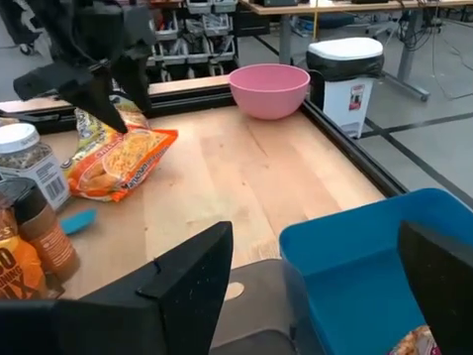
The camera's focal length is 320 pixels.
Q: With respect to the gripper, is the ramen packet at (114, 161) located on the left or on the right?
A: left
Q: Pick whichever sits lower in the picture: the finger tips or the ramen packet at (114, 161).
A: the finger tips
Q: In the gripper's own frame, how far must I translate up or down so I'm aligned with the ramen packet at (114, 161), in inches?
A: 2.7 down
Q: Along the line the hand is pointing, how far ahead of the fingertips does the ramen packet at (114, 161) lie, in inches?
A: 11.8
